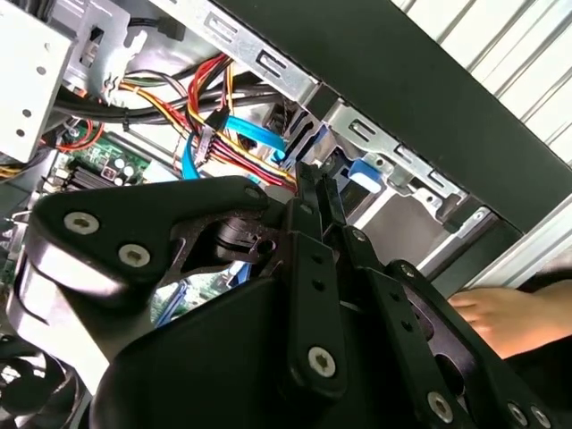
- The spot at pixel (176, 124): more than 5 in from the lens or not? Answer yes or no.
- Yes
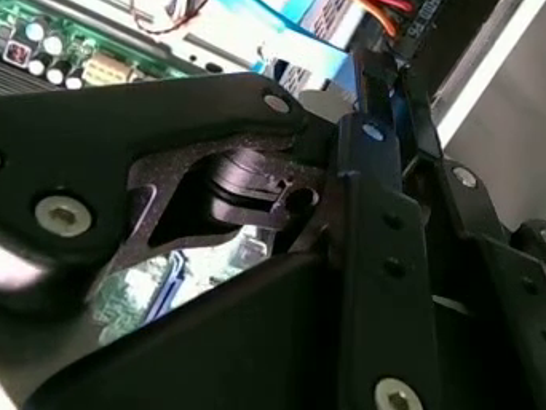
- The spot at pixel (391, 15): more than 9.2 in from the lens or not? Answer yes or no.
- No
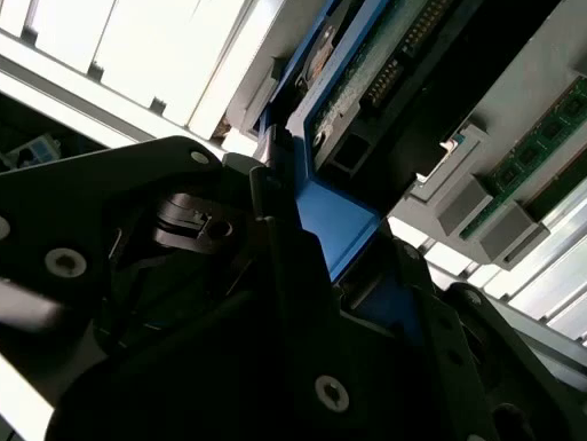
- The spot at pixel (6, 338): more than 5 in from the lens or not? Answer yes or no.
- No
